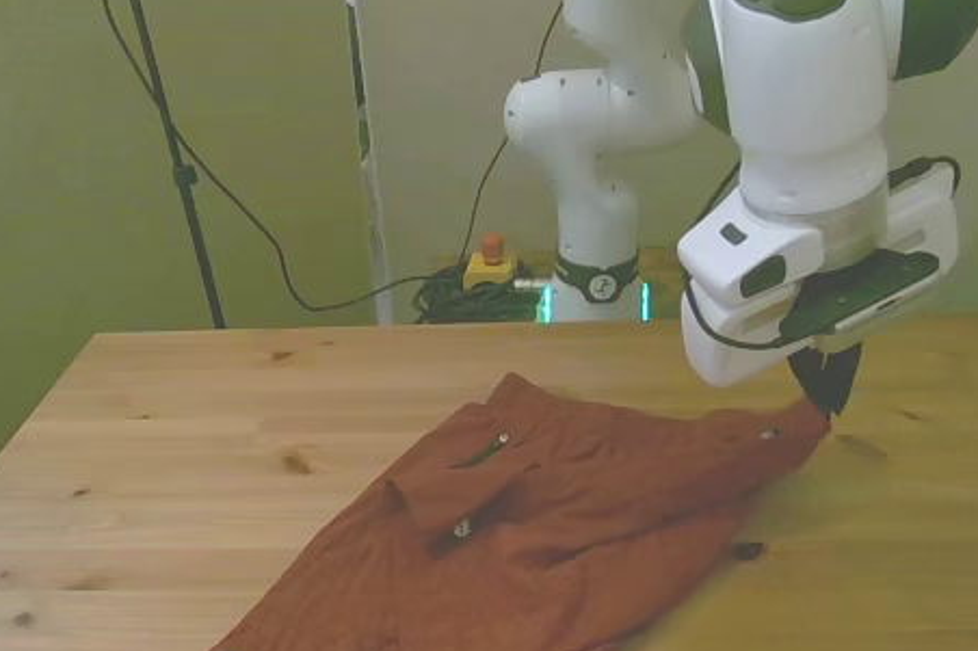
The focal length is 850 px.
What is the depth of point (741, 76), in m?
0.467
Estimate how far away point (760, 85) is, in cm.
45.9
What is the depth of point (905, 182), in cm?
55.5
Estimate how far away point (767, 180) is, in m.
0.504
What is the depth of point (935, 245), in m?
0.574
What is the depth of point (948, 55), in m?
0.520
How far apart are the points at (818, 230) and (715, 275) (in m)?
0.064
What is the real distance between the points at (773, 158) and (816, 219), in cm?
4.7
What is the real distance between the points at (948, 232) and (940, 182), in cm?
3.4
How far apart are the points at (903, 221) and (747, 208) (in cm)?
10.9
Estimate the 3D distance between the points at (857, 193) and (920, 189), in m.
0.095
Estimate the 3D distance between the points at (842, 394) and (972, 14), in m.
0.268
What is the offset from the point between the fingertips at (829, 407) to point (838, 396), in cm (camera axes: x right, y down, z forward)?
-0.2, -0.9, -2.0
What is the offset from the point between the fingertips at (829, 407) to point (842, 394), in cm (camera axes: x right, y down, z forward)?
0.1, -1.0, -2.1
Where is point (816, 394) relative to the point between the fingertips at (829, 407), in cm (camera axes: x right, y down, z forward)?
-2.1, -1.0, -2.8
